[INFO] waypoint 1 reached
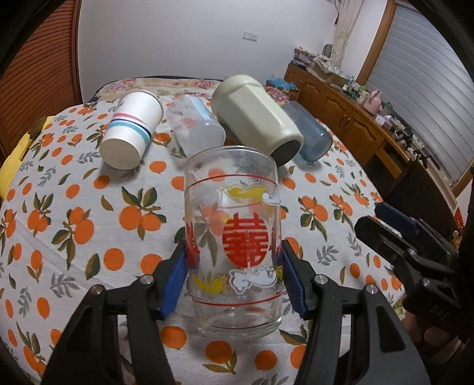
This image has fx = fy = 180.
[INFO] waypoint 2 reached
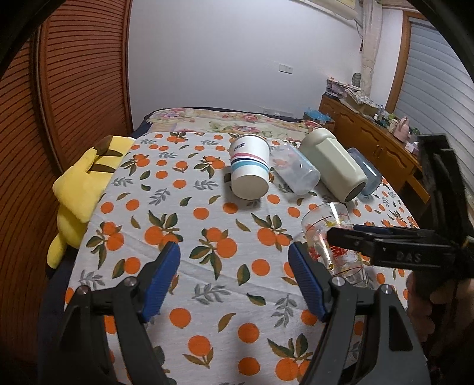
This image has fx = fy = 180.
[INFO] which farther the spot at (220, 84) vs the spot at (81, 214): The spot at (220, 84).
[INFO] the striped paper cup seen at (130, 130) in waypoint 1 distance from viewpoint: 15.5 centimeters.
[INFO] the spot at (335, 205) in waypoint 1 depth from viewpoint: 24.0 centimeters.
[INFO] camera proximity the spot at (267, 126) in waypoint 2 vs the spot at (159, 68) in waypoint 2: The spot at (267, 126) in waypoint 2.
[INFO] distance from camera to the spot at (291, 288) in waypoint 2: 17.5 centimeters.
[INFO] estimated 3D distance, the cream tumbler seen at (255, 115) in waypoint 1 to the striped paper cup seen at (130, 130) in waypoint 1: 14.4 centimeters.
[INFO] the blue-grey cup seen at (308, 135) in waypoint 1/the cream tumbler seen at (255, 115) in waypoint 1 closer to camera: The cream tumbler.
